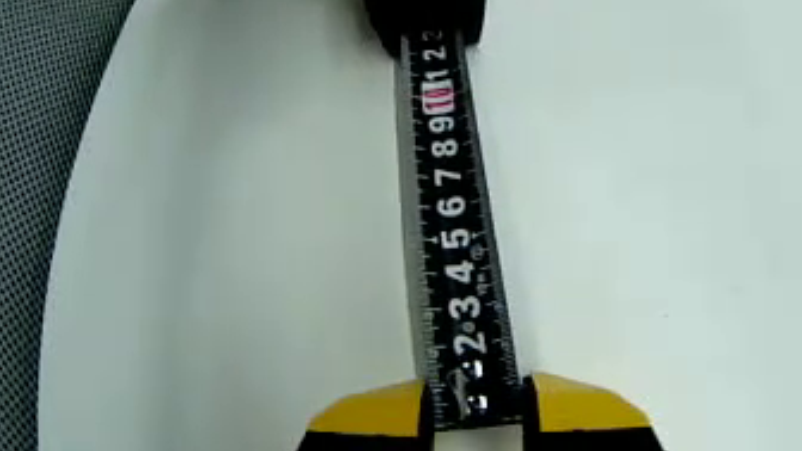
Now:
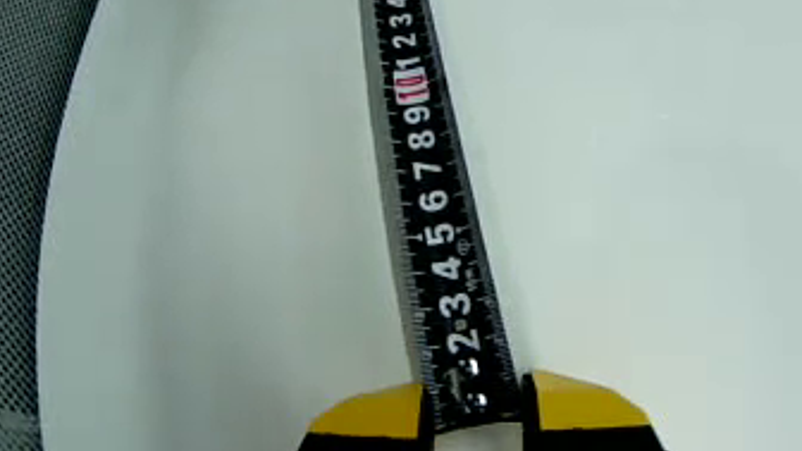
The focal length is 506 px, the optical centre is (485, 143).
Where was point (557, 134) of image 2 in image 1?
hidden
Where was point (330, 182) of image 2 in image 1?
out of view
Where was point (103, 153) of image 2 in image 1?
[96, 350]
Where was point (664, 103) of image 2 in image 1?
[766, 381]
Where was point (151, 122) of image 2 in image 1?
[148, 330]
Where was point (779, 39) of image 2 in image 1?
out of view
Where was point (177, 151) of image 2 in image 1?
[182, 381]
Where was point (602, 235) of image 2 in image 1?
out of view
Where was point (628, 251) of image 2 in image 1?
out of view
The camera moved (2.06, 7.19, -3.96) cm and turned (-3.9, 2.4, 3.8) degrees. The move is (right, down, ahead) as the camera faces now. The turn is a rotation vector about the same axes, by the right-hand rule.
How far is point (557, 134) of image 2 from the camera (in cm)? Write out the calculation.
Match in image 1: hidden, so can't triangulate
Estimated depth ≈ 16.7 cm
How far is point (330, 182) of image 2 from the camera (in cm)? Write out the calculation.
Match in image 1: out of view, so can't triangulate
Estimated depth ≈ 16.2 cm
